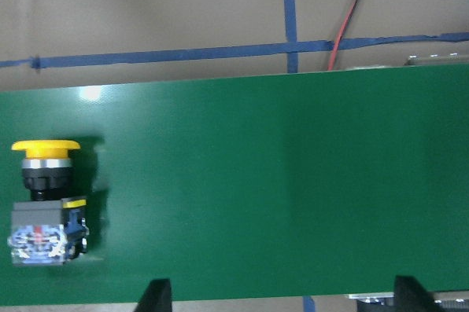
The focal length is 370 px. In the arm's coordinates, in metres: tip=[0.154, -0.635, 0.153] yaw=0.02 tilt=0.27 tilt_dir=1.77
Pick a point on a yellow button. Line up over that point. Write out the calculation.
Yellow button: at (47, 201)
Going straight down, the gripper lands at: (278, 258)
Offset right in the picture ≈ -0.146 m
Offset up in the picture ≈ 0.040 m
Picture right, in the arm's axes = (cos(yaw), sin(yaw)) = (cos(0.02), sin(0.02)) = (1.000, 0.020)
Picture up, in the arm's axes = (-sin(yaw), cos(yaw)) = (-0.020, 1.000)
Move = offset right × picture right + offset up × picture up = -0.146 × (1.000, 0.020) + 0.040 × (-0.020, 1.000) = (-0.147, 0.037) m
New position = tip + move = (0.154, -0.635) + (-0.147, 0.037) = (0.007, -0.598) m
Distance to move = √((-0.147)² + 0.037²) = 0.152 m
Lined up already (within 0.02 m)? 0.152 ≥ 0.02, so no
